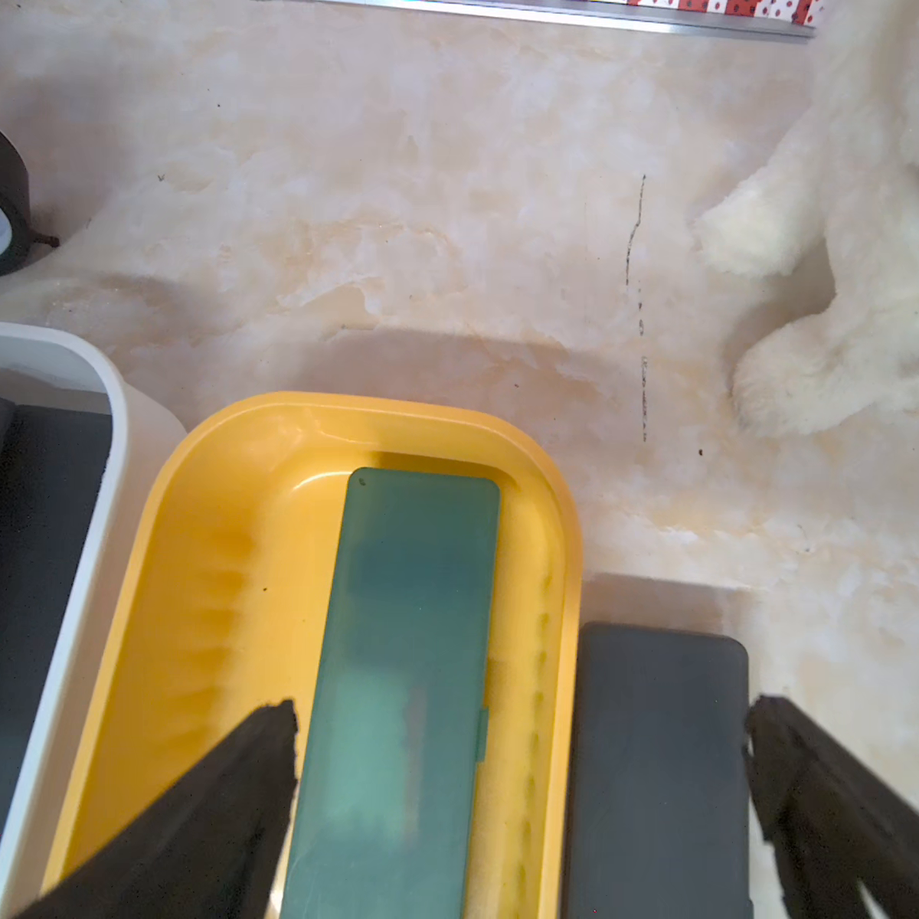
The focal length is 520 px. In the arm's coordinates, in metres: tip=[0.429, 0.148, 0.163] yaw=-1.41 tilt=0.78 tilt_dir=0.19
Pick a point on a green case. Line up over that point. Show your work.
Green case: pixel (396, 744)
Spot straight below the gripper: (529, 679)
Error right in the image ≈ -0.052 m
Error up in the image ≈ -0.022 m
Image right, in the arm's axes = (cos(yaw), sin(yaw)) = (cos(-1.41), sin(-1.41)) = (0.160, -0.987)
Image up, in the arm's axes = (-sin(yaw), cos(yaw)) = (0.987, 0.160)
Move = error right * image right + error up * image up = -0.052 * (0.160, -0.987) + (-0.022) * (0.987, 0.160) = (-0.030, 0.048) m
Goal = tip + move = (0.429, 0.148) + (-0.030, 0.048) = (0.399, 0.196) m
Length of the move = sqrt((-0.030)^2 + 0.048^2) = 0.057 m
Lined up before moving (within 0.02 m)? 0.057 >= 0.02, so no
